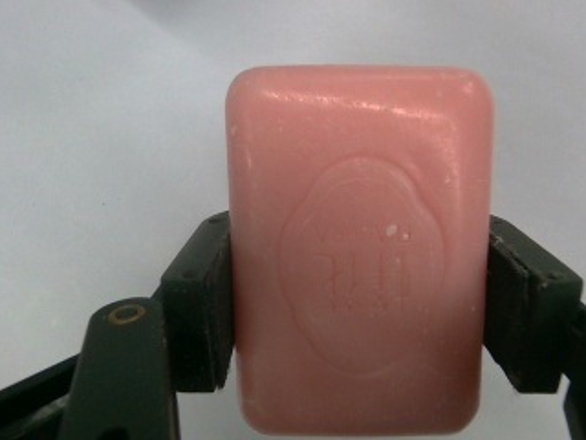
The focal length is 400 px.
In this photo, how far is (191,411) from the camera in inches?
5.67

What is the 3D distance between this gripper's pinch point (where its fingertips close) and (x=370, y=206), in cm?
4.4

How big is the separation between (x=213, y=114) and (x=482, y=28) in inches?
4.05

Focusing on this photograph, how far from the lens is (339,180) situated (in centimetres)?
6.9

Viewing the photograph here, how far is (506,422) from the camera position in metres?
0.14

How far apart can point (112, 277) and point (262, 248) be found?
9.9 centimetres

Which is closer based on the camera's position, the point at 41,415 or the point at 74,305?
the point at 41,415

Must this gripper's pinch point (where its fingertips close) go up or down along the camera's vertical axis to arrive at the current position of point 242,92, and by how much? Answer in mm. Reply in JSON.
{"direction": "up", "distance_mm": 29}

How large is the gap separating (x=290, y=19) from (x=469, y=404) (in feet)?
0.44

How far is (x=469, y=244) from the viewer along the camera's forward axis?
7.0cm

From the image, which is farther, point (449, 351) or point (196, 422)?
point (196, 422)

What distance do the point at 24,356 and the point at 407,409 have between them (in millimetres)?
144

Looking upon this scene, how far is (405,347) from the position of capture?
73 millimetres

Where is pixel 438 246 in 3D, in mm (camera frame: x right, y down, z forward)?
(26, 5, 70)

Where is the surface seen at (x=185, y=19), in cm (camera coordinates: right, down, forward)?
(-3.9, -7.4, 14.9)

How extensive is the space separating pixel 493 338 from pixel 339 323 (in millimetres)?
31

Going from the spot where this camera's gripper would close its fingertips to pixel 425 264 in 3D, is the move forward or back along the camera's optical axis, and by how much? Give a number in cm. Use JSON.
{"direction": "back", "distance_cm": 4.1}

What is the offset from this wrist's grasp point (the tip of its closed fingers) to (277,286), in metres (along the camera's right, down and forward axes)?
(-0.019, 0.006, -0.038)

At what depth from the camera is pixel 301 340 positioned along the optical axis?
0.07 metres

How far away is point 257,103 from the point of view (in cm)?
7.0

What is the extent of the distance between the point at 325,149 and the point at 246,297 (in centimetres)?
3.2

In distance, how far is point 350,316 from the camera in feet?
0.24

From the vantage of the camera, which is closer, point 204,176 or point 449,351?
point 449,351

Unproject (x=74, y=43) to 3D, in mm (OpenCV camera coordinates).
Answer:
(-81, -66, 153)

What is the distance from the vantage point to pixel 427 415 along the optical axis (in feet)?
0.25
